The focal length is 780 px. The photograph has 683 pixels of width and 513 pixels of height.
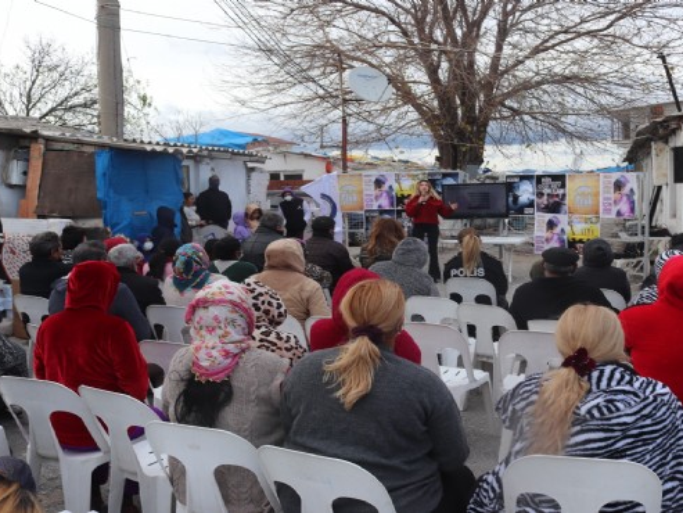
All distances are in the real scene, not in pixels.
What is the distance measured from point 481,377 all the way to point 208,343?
92.1 inches

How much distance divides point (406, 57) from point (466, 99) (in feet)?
5.90

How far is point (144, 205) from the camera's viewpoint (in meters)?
12.2

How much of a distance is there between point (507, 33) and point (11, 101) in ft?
65.4

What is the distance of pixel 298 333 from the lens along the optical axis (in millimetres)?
4963

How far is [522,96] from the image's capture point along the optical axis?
18.6 m

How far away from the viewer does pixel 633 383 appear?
7.98 feet

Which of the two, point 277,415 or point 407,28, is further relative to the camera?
point 407,28

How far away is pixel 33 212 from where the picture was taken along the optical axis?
11.5 metres

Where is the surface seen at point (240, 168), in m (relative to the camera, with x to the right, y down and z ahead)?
(-2.25, -1.96, 17.38)

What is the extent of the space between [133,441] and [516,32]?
54.9 feet

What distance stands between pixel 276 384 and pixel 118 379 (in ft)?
4.10

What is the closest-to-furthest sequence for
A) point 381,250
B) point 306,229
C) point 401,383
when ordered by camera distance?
1. point 401,383
2. point 381,250
3. point 306,229

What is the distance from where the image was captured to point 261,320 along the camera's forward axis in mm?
3636

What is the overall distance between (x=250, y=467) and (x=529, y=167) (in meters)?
19.0

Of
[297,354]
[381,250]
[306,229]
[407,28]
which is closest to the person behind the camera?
[297,354]

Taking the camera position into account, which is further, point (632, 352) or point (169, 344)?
point (169, 344)

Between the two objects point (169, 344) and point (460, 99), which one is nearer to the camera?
point (169, 344)

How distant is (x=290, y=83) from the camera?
19251mm

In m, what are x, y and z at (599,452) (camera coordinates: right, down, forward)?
(0.81, 0.62, 2.41)

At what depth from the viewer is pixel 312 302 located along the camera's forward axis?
17.2ft

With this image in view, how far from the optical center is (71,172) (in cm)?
1180

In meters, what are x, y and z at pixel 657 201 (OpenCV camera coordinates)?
(7.18, -1.24, 17.38)
